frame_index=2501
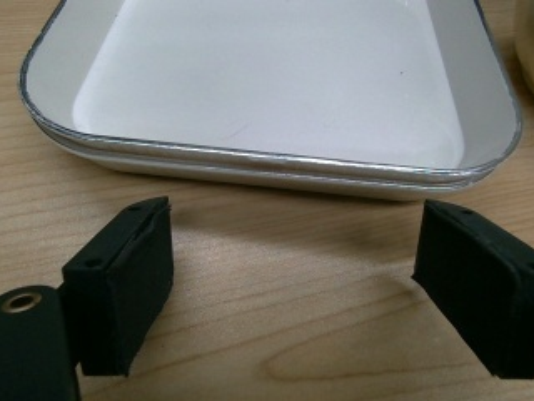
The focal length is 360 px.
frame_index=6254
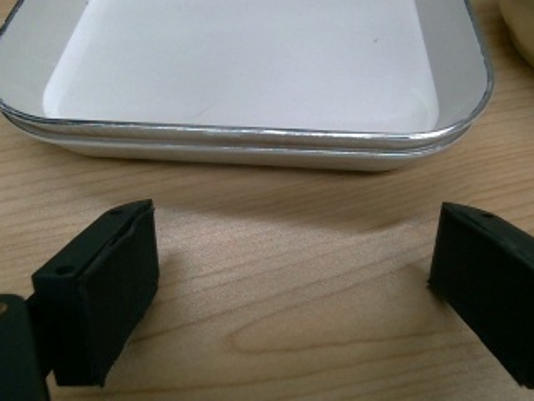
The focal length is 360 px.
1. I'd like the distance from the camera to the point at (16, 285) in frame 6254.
Looking through the camera, the point at (16, 285) in frame 6254 is about 4.0 inches away.
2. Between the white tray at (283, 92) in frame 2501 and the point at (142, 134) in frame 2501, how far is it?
Going straight from the point at (142, 134) in frame 2501 to the white tray at (283, 92) in frame 2501 covers 2.1 inches.
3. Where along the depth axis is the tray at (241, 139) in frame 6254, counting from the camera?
The depth of the tray at (241, 139) in frame 6254 is 3.8 inches.
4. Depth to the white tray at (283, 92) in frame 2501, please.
The white tray at (283, 92) in frame 2501 is at a depth of 5.4 inches.
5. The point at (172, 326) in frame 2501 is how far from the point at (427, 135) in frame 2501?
Straight-line distance, the point at (427, 135) in frame 2501 to the point at (172, 326) in frame 2501: 4.2 inches.
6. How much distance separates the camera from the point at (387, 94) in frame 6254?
The point at (387, 94) in frame 6254 is at a depth of 5.1 inches.
